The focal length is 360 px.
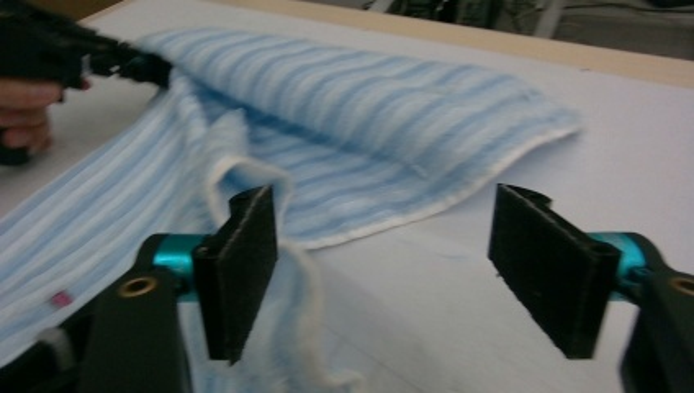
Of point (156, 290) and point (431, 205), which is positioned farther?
point (431, 205)

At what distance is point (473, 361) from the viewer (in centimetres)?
14.8

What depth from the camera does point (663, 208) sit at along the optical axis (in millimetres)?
182

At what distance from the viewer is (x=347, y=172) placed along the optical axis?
0.226 m

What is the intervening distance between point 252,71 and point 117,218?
0.128 m

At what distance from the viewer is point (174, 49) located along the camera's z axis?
0.253m

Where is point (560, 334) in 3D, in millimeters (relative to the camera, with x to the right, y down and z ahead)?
(46, 30, 76)

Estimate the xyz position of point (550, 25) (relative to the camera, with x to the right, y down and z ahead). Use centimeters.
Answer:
(84.3, -70.5, 145.9)

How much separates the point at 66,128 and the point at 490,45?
1.268ft

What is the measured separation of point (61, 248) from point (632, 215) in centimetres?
32.3

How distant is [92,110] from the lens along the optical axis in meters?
0.325

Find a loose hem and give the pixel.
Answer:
[246, 176]

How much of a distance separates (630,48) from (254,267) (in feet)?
5.932

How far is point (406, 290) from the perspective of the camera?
0.172 meters

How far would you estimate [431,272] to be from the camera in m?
0.176

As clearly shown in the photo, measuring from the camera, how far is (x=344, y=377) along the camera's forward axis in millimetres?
150

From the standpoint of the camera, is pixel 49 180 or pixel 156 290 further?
pixel 49 180

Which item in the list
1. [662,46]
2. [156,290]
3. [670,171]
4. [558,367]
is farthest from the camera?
[662,46]
